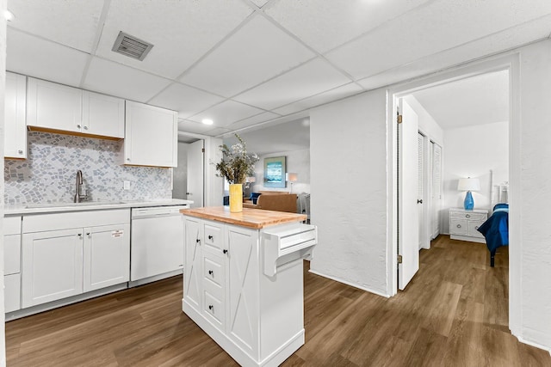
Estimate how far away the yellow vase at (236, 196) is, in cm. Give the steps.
Edge pixels: (235, 183), (235, 212)
Physical span ≈ 24.9 cm
Span in pixels = 212 - 183 = 29 px
Focal length ≈ 240 px
Distance = focal length × physical span / span in pixels = 240 × 24.9 / 29 = 206.1 cm
